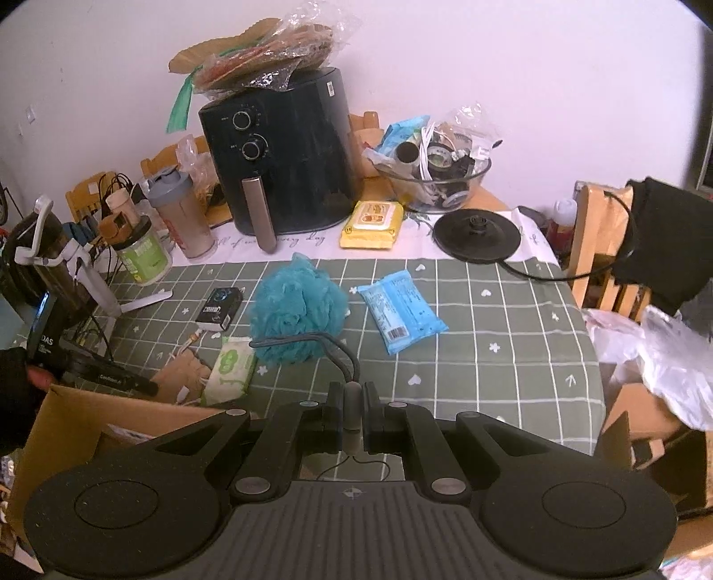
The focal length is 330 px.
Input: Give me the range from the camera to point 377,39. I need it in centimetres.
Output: 60.1
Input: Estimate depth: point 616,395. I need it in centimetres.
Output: 37.4
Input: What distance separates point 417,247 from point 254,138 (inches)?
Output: 12.9
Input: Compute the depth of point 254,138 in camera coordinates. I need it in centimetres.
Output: 47.8
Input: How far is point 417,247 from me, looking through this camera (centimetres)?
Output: 55.4
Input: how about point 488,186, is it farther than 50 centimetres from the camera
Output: Yes
